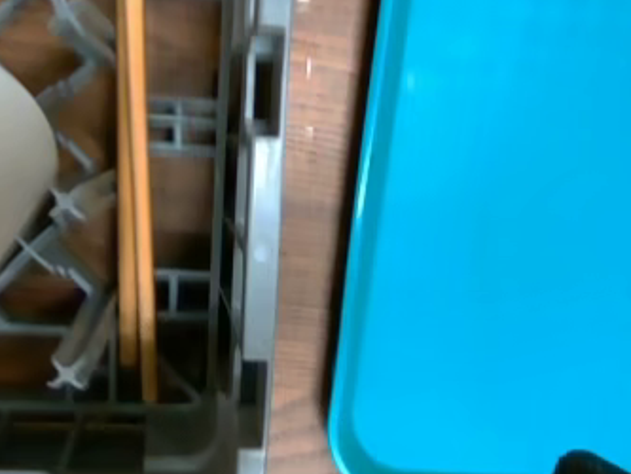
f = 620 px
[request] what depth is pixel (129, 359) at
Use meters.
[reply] ~0.260 meters
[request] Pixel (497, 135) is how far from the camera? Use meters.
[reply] ~0.294 meters
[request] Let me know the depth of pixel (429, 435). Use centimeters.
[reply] ~31.4 centimeters
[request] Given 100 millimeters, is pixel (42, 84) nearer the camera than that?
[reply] no
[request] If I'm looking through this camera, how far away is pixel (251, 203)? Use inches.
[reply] ~6.9 inches
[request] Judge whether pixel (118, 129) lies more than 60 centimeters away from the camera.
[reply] no
